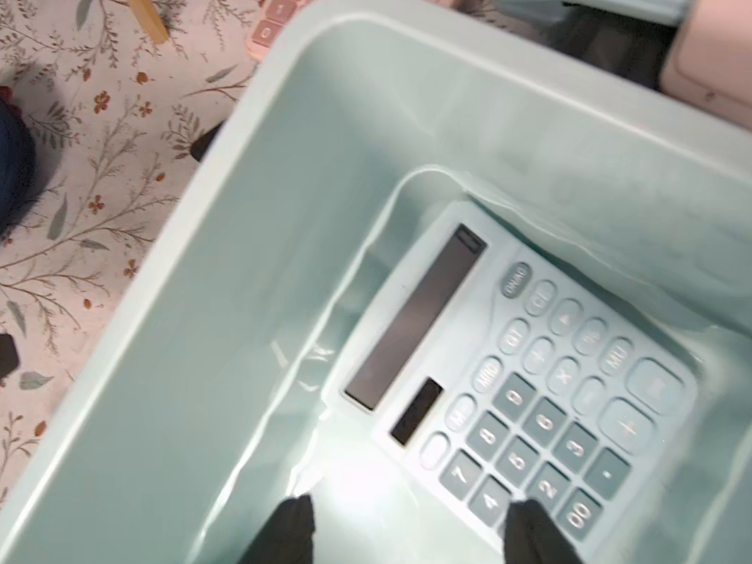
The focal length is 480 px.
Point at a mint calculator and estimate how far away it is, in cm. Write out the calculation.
Position in the image: (521, 398)
Opposite edges: (377, 293), (638, 492)
Span in the image = sqrt((638 - 377)**2 + (492 - 293)**2) = 328 px
True span ~ 14.9 cm
Depth = focal length * true span / span in the image = 480 * 14.9 / 328 = 21.8 cm
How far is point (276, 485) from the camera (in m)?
0.259
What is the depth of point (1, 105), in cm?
34.9
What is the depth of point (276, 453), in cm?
25.0
